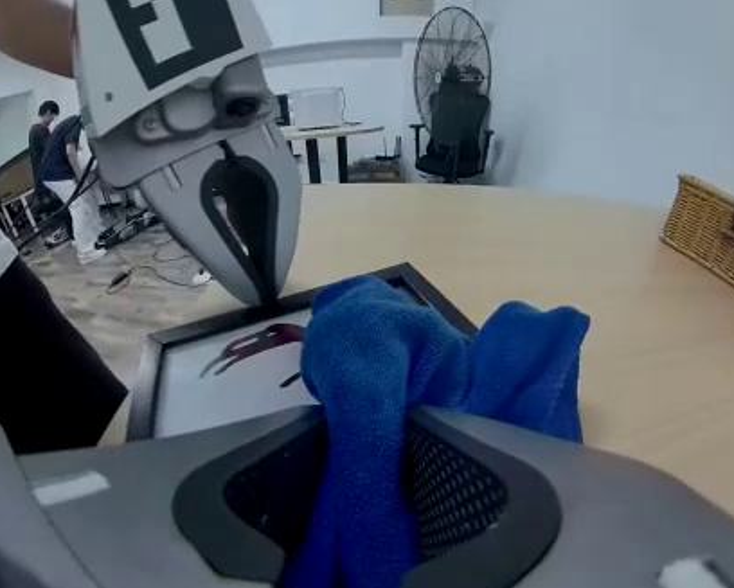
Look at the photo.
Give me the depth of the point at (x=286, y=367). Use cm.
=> 14.7 cm
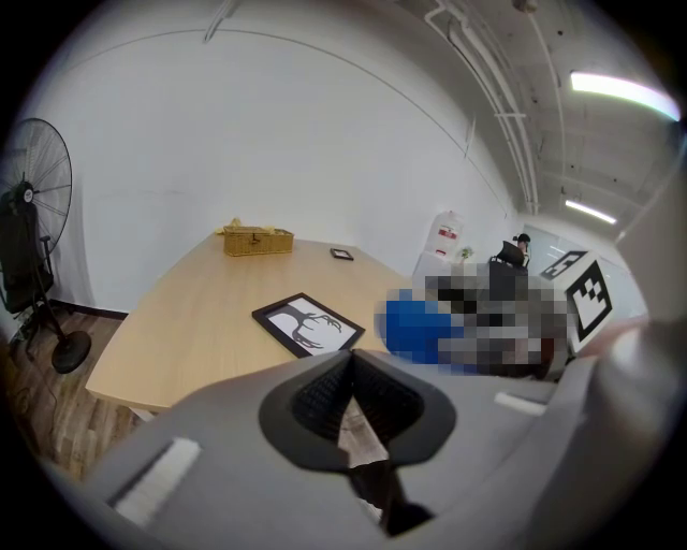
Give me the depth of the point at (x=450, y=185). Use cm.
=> 153.5 cm
